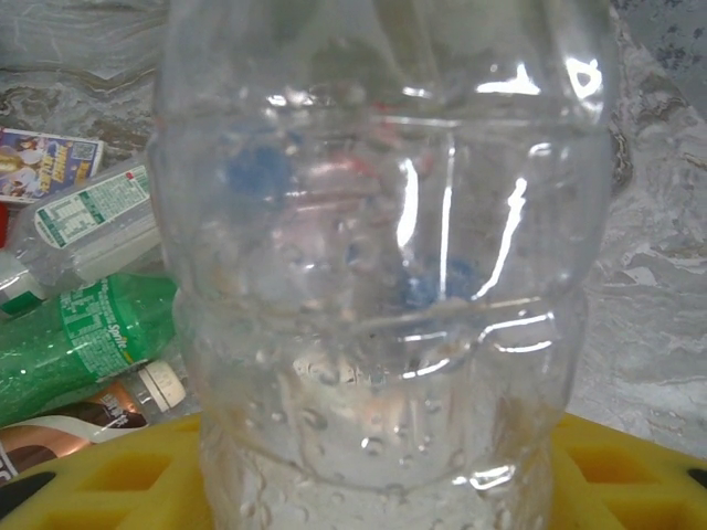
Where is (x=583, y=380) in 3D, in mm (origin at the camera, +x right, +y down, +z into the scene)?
(196, 100, 375)

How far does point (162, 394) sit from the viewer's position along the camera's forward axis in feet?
0.902

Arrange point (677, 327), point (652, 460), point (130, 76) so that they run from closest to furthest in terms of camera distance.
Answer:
point (652, 460) < point (130, 76) < point (677, 327)

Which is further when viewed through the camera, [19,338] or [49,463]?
[19,338]

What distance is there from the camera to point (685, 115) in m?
0.521

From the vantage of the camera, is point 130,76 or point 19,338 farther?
point 130,76

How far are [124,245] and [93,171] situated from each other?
8.8cm

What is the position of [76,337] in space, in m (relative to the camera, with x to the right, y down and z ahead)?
(-0.164, 0.042, 0.250)

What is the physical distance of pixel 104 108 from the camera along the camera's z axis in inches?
14.47

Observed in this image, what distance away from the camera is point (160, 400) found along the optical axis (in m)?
0.275

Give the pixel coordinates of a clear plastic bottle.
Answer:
(375, 276)

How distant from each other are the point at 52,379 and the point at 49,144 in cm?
18.7

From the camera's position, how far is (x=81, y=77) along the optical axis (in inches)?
14.68

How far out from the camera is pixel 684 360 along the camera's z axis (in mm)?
403

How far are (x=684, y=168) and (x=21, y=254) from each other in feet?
2.076

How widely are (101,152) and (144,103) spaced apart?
0.069m

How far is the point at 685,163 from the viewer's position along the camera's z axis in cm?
49.2

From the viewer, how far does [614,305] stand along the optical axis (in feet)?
1.337
